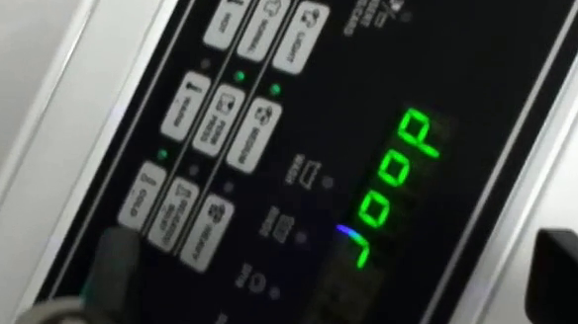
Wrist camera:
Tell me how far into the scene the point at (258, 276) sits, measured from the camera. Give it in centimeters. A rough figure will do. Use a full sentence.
The depth at the point at (258, 276) is 22cm.

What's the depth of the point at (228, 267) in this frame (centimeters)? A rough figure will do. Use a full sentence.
The z-distance from the camera to the point at (228, 267) is 22cm.

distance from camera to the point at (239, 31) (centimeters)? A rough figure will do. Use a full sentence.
In camera coordinates, the point at (239, 31) has a depth of 25cm.

